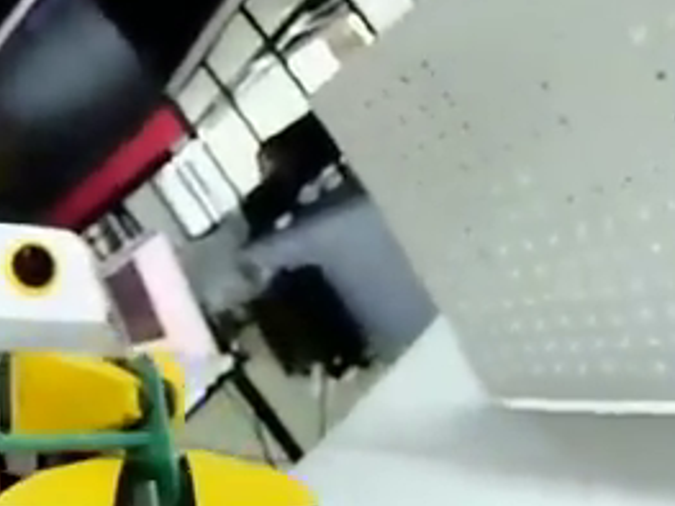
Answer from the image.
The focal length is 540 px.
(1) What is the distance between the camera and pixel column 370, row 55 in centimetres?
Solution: Looks like 40 centimeters.
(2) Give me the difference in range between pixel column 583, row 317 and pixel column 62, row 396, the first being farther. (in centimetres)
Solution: By about 29 centimeters.
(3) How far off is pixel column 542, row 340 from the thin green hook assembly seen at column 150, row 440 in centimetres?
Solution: I'd say 41 centimeters.
